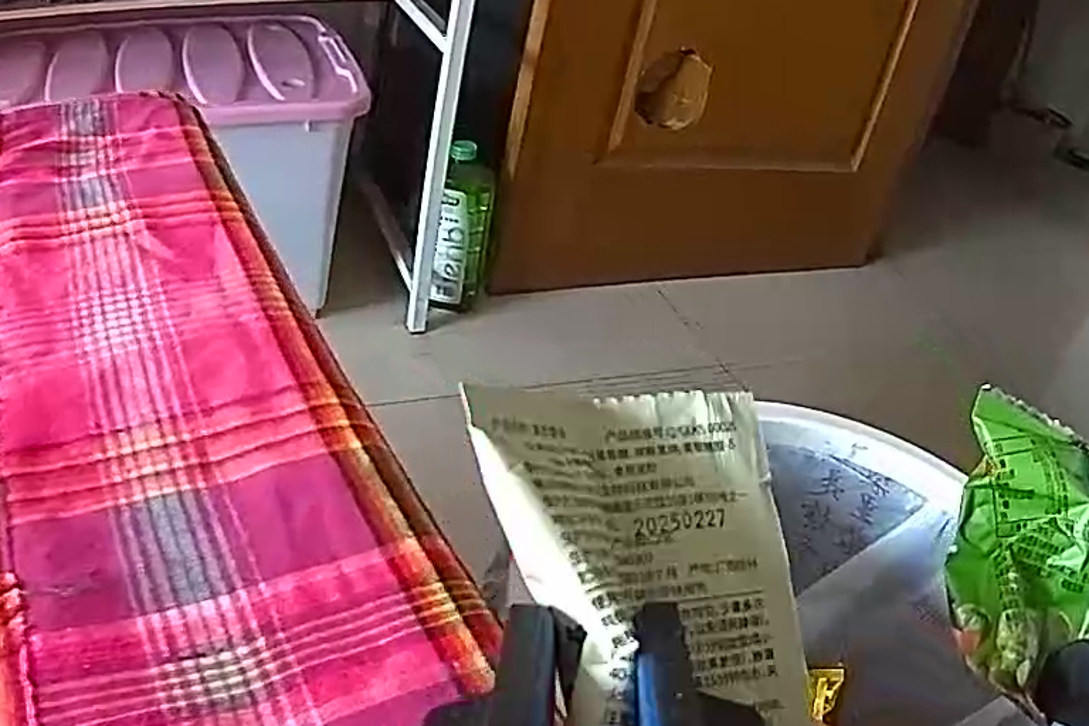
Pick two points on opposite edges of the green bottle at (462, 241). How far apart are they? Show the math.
Real span ≈ 22.7 cm
Edge pixels: (456, 309), (473, 144)
Span in the image = √((473 - 456)² + (309 - 144)²) = 166 px
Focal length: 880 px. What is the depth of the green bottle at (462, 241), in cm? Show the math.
Depth = focal length × real span / span in the image = 880 × 22.7 / 166 = 120.3 cm
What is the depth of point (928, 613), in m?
0.376
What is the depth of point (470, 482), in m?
0.978
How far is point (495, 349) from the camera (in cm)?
117.1
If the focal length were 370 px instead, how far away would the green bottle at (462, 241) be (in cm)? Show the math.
Depth = focal length × real span / span in the image = 370 × 22.7 / 166 = 50.6 cm
